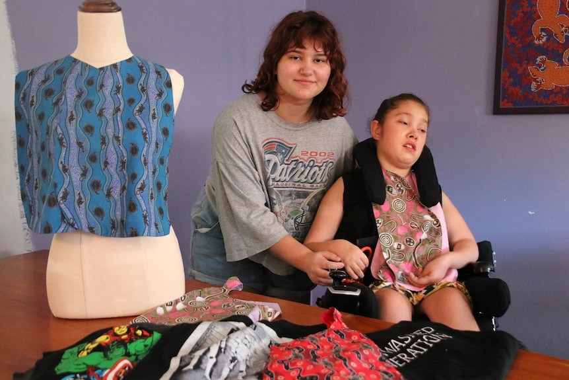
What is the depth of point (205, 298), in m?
1.126
